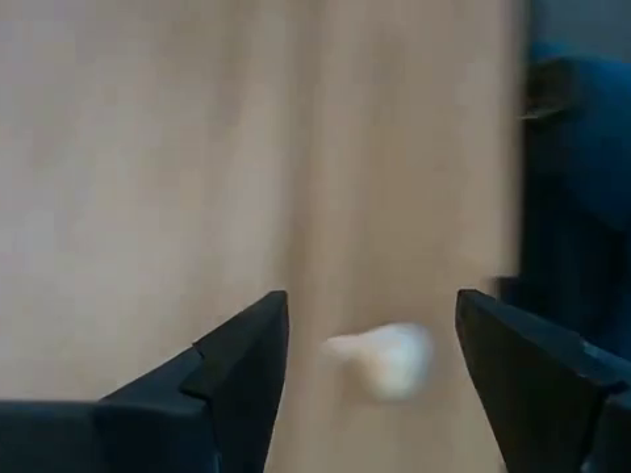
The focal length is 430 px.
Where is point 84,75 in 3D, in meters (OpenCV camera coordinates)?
(-0.142, -0.100, 0.267)

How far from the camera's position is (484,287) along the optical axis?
32.2cm

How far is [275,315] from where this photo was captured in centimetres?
8.9

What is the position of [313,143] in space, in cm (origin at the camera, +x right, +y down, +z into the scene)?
(-0.1, -6.5, 29.9)

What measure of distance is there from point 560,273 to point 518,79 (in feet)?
0.541

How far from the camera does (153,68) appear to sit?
0.278 metres

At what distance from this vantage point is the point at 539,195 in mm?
342

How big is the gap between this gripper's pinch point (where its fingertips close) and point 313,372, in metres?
0.189

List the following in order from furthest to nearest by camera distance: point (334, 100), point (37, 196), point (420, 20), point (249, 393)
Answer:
1. point (420, 20)
2. point (334, 100)
3. point (37, 196)
4. point (249, 393)

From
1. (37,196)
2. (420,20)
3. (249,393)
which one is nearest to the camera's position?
(249,393)

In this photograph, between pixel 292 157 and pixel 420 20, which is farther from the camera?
pixel 420 20

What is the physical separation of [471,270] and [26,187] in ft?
0.986

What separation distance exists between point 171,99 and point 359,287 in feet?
0.578

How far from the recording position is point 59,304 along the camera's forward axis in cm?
25.2

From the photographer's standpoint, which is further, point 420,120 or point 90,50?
point 420,120

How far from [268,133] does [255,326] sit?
228 mm

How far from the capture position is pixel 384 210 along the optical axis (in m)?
0.308

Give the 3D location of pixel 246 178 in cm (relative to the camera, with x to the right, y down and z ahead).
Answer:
(-4.6, -3.9, 28.6)

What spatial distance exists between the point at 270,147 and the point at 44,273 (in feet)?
0.513

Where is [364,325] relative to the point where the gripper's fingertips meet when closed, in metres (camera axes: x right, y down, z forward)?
(0.021, 0.042, 0.187)

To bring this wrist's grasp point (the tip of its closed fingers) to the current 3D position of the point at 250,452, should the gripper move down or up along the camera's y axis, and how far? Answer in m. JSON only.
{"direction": "down", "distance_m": 0.019}

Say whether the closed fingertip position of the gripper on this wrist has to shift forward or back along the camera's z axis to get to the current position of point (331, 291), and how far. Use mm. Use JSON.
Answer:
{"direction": "forward", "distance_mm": 183}

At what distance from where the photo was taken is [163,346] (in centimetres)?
26.3

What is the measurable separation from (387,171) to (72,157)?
205 millimetres

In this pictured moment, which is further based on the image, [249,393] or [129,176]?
[129,176]

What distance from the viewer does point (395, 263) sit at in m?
0.306

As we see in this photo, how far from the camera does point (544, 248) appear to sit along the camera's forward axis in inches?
13.30
